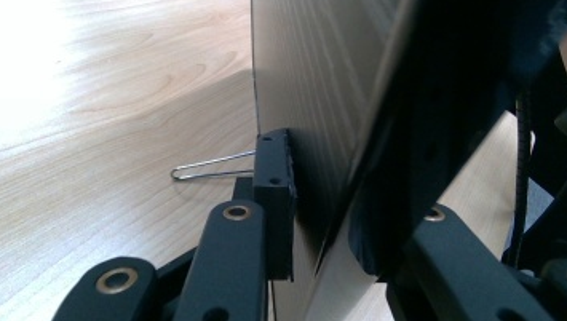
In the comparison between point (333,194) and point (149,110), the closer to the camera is point (333,194).
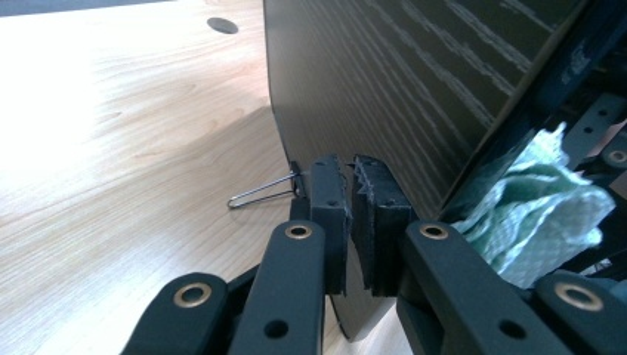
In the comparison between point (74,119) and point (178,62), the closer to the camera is point (74,119).
